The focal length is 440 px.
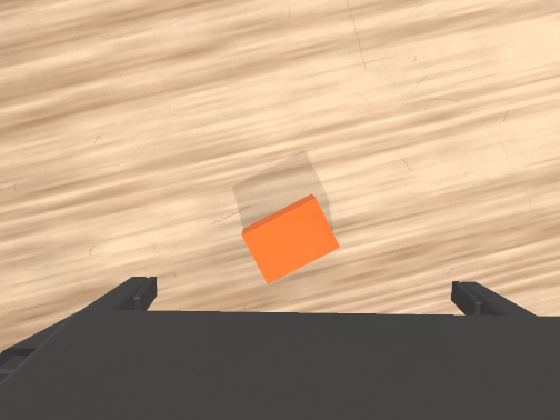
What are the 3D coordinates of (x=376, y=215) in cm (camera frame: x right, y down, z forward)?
(5.8, 0.3, 26.7)

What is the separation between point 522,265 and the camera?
0.905 feet

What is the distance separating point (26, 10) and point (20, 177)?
0.092 metres

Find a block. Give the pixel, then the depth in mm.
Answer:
(290, 238), 246 mm

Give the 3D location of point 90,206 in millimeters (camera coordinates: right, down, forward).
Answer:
(-110, -2, 258)

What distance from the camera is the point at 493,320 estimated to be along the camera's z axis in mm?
80

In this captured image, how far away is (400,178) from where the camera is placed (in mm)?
264

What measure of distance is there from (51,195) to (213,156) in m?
0.096

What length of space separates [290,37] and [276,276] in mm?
136

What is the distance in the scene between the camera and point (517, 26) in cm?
25.3

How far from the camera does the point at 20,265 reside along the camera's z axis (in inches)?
10.30

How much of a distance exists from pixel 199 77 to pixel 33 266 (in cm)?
14.7

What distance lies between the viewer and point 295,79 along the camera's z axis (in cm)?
25.2

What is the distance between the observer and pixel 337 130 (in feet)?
0.845

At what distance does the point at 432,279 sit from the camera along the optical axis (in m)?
0.275
